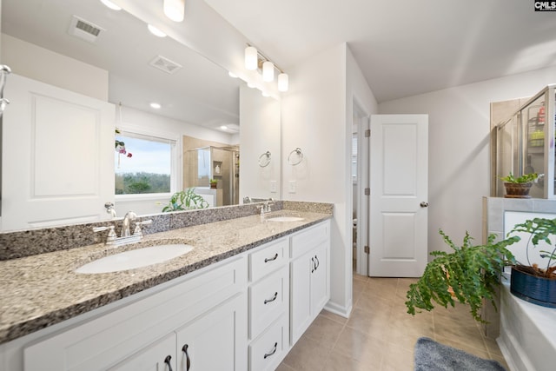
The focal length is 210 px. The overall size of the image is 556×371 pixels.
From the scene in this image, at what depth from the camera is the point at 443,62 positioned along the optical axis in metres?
2.17

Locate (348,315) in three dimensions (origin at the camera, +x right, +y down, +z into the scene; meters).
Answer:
(0.62, 1.14, 1.85)

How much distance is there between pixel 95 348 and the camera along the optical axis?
535mm

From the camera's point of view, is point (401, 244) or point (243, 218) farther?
point (401, 244)

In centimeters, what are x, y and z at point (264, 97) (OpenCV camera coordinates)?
(-13, -85, 206)

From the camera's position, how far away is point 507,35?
1.77m

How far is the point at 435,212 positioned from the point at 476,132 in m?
1.10

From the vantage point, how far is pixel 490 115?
257 centimetres

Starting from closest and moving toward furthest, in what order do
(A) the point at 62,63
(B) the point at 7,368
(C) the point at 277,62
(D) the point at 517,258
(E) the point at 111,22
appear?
1. (B) the point at 7,368
2. (A) the point at 62,63
3. (E) the point at 111,22
4. (D) the point at 517,258
5. (C) the point at 277,62

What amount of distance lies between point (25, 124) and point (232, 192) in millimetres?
1141

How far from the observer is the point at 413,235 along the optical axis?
2561 millimetres

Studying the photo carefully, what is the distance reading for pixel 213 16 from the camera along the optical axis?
1518mm

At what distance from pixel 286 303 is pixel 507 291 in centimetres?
147

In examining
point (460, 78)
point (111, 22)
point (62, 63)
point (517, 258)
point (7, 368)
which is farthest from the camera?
point (460, 78)

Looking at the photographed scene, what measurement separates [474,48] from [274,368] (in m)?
3.04

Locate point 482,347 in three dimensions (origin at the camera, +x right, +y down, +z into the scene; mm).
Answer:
(1421, 1122, 1473)

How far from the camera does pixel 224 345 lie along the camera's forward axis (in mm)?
882

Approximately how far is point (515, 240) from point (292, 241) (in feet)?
4.43

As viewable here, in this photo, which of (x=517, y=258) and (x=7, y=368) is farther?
(x=517, y=258)

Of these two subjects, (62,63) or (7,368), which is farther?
(62,63)

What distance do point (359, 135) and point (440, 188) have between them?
1.33 metres

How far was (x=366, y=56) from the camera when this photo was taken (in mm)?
2098

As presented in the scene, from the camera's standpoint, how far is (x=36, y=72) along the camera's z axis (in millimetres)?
834
